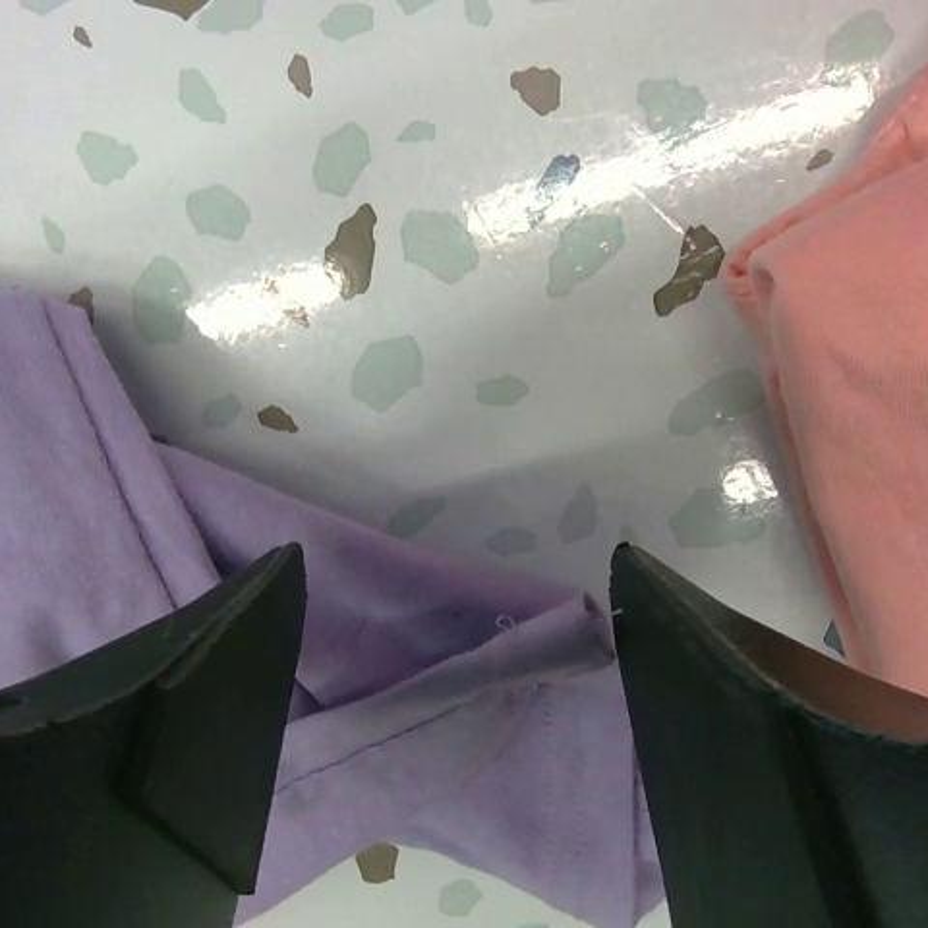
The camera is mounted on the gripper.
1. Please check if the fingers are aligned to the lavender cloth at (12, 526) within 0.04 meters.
nope
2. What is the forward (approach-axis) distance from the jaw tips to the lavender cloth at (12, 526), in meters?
~0.008 meters
